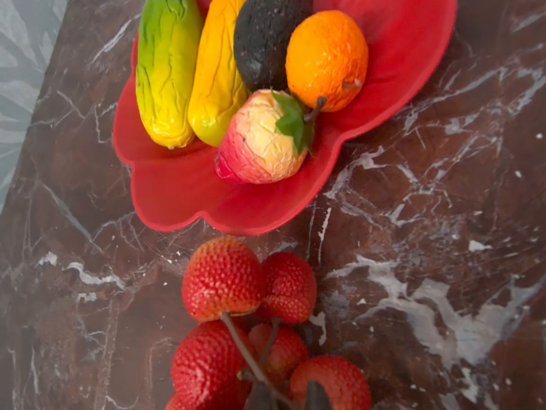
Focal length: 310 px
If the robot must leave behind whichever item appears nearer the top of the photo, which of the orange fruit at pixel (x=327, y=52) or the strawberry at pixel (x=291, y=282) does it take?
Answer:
the strawberry
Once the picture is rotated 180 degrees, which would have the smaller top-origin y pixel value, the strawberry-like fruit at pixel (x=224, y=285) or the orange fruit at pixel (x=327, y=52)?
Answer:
the strawberry-like fruit
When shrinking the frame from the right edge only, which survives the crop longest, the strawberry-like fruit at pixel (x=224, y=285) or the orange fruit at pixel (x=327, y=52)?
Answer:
the strawberry-like fruit
